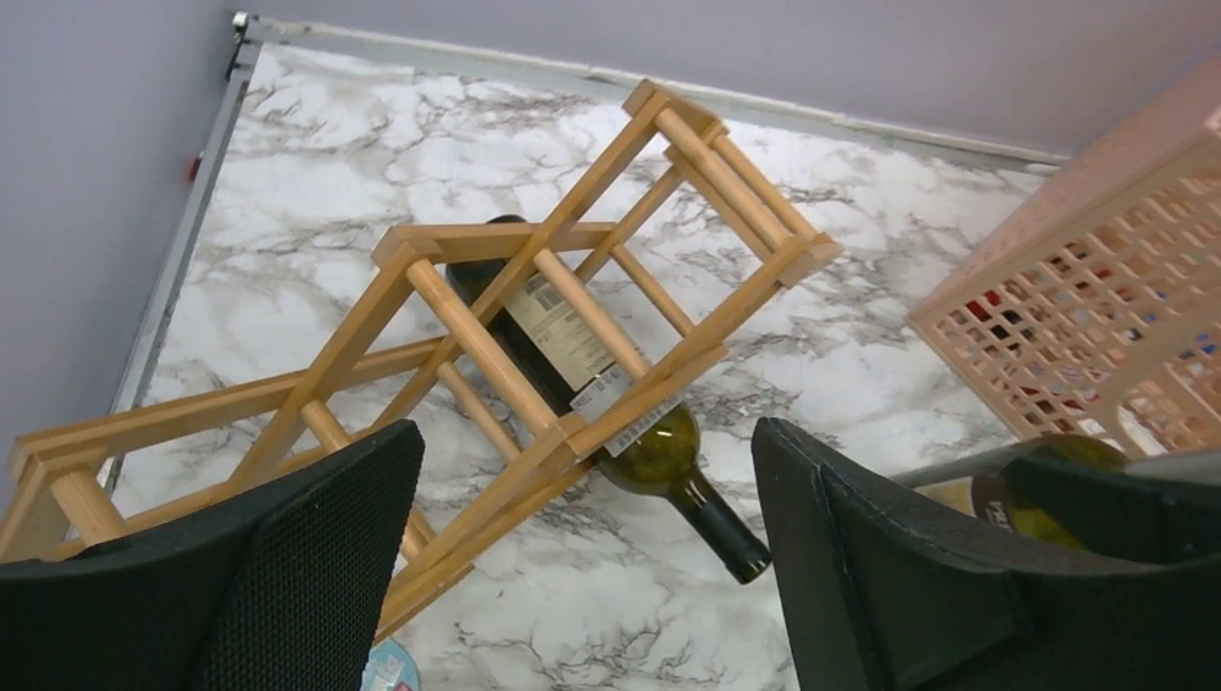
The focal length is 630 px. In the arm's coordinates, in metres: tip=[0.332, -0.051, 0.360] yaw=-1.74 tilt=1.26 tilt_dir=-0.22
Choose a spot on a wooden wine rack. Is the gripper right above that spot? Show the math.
Wooden wine rack: at (56, 457)
Spot straight below the gripper: (523, 551)
Error right in the image ≈ -0.179 m
Error up in the image ≈ 0.012 m
Image right, in the arm's axes = (cos(yaw), sin(yaw)) = (cos(-1.74), sin(-1.74)) = (-0.168, -0.986)
Image up, in the arm's axes = (-sin(yaw), cos(yaw)) = (0.986, -0.168)
Move = error right × image right + error up × image up = -0.179 × (-0.168, -0.986) + 0.012 × (0.986, -0.168) = (0.042, 0.174) m
Target = tip + move = (0.332, -0.051) + (0.042, 0.174) = (0.374, 0.123) m
Distance to move = √(0.042² + 0.174²) = 0.179 m
Lined up (within 0.02 m)? 0.179 ≥ 0.02, so no
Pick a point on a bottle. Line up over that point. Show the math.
Bottle: at (647, 459)
Spot straight below the gripper: (523, 551)
Error right in the image ≈ 0.072 m
Error up in the image ≈ 0.049 m
Image right, in the arm's axes = (cos(yaw), sin(yaw)) = (cos(-1.74), sin(-1.74)) = (-0.168, -0.986)
Image up, in the arm's axes = (-sin(yaw), cos(yaw)) = (0.986, -0.168)
Move = error right × image right + error up × image up = 0.072 × (-0.168, -0.986) + 0.049 × (0.986, -0.168) = (0.036, -0.079) m
Target = tip + move = (0.332, -0.051) + (0.036, -0.079) = (0.368, -0.130) m
Distance to move = √(0.036² + (-0.079)²) = 0.087 m
Lined up before moving (within 0.02 m)? 0.087 ≥ 0.02, so no
